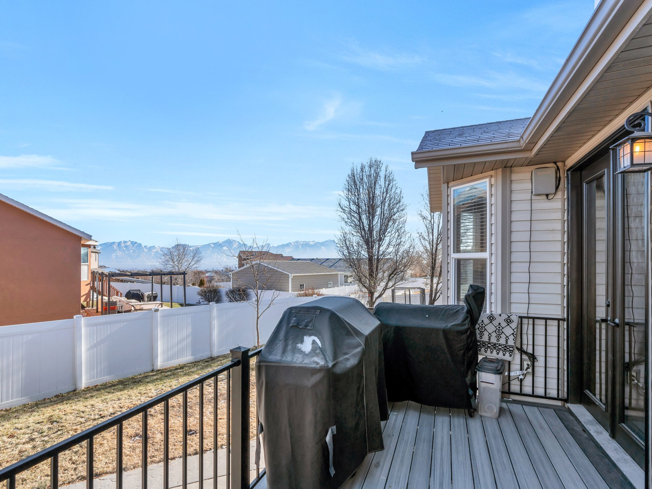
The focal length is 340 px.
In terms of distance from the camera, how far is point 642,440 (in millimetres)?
2142

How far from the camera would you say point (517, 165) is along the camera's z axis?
3.52 meters

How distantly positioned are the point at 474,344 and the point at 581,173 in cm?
187

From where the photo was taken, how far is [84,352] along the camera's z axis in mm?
5640

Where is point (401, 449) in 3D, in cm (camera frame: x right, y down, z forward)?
(54, 146, 248)

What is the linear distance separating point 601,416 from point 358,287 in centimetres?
1215

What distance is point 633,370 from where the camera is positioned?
223cm

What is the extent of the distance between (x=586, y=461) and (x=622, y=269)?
4.23ft

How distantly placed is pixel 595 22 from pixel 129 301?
1494 centimetres

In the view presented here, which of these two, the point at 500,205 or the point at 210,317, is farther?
the point at 210,317

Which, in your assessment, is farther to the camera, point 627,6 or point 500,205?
point 500,205

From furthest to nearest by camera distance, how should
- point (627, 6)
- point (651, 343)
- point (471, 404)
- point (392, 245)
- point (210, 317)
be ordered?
point (392, 245)
point (210, 317)
point (471, 404)
point (651, 343)
point (627, 6)

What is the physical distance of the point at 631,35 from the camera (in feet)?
4.79

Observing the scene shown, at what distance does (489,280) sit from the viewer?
375cm

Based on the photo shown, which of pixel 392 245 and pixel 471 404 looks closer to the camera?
pixel 471 404

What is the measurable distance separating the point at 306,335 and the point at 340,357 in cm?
22

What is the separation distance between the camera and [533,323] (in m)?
3.44

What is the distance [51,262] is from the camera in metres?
8.87

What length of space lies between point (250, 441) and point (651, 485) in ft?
12.0

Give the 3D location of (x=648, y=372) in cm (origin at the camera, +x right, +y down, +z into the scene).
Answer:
(175, 69, 195)

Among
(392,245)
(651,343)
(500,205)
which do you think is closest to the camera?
(651,343)

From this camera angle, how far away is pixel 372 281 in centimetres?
1363

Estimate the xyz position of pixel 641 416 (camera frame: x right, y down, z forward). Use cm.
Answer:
(189, 103, 215)
